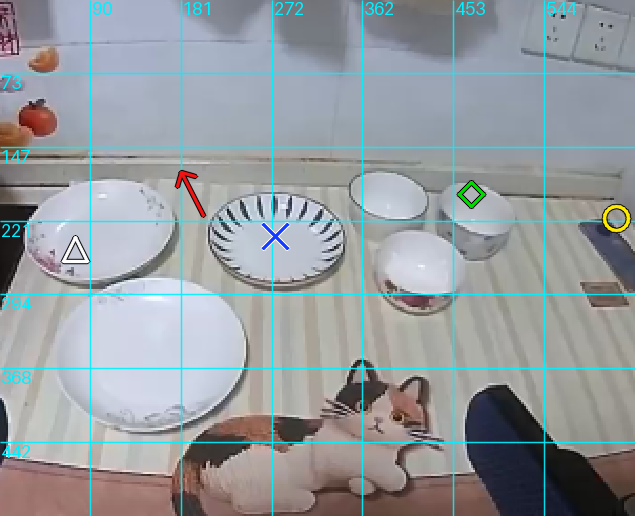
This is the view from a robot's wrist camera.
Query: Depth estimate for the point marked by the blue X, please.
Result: 77.5 centimetres
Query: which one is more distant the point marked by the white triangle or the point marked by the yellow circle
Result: The point marked by the yellow circle
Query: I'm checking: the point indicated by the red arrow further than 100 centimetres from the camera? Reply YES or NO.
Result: NO
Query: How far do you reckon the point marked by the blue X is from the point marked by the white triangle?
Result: 27.7 centimetres
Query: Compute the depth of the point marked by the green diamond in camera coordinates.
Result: 80.7 centimetres
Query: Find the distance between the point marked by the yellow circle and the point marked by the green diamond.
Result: 32.8 centimetres
